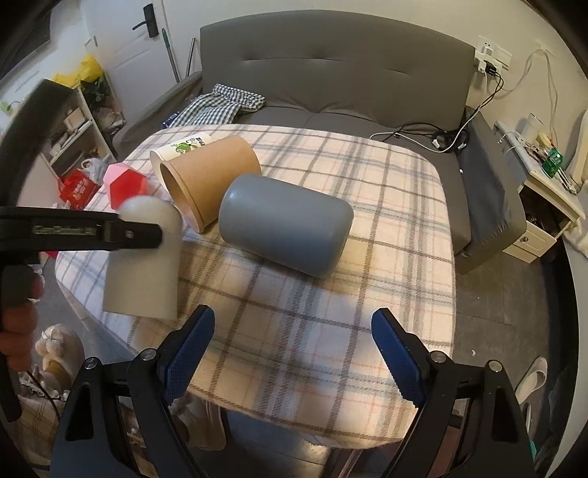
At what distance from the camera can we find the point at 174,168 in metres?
0.182

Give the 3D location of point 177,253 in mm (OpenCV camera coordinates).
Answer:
(-100, 5, 177)

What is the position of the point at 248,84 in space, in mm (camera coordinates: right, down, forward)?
(-199, -707, 789)

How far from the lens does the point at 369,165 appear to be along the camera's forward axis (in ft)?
0.966

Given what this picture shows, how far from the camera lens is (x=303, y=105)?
80.3cm

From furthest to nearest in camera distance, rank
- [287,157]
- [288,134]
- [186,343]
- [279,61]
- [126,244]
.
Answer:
[279,61]
[288,134]
[287,157]
[126,244]
[186,343]

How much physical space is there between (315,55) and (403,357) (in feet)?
3.072

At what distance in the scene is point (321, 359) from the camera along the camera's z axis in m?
0.169

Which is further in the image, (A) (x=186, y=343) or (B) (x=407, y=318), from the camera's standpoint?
(B) (x=407, y=318)

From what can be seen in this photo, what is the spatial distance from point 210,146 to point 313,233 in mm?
144

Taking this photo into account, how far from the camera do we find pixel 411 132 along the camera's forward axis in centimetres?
69.6

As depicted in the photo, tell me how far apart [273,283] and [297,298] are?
27 millimetres

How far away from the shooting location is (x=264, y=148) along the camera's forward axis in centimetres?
32.5

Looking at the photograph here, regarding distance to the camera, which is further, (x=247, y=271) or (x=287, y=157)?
(x=287, y=157)

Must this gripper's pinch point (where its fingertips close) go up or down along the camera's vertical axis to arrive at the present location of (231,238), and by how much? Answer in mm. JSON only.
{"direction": "up", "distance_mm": 44}

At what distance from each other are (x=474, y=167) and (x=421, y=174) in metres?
0.463

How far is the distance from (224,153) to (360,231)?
0.163m

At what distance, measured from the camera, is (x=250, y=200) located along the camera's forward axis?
175 mm

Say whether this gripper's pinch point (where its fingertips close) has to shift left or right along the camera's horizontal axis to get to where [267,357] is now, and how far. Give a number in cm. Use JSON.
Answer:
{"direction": "left", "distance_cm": 2.3}

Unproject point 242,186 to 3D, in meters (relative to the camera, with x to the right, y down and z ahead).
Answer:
(-0.042, -0.050, 0.180)

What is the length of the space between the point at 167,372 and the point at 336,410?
144 mm

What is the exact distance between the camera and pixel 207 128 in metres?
0.381

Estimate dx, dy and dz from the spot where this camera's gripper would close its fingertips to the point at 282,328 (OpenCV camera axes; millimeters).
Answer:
(-11, 33, 56)

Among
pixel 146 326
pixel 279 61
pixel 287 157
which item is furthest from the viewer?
pixel 279 61

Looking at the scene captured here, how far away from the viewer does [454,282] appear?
19.6cm

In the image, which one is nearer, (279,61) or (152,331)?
(152,331)

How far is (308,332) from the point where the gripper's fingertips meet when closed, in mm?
65
